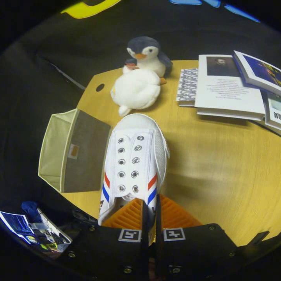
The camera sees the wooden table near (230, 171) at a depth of 26.3 centimeters.
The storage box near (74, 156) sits 32.0 centimeters from the camera.
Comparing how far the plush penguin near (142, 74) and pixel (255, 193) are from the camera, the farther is the plush penguin near (142, 74).
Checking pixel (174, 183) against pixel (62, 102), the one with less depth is pixel (174, 183).
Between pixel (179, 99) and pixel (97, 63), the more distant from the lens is pixel (97, 63).
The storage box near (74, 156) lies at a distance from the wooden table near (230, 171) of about 42.2 centimeters.
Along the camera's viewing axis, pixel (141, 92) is 35.4 centimeters out.
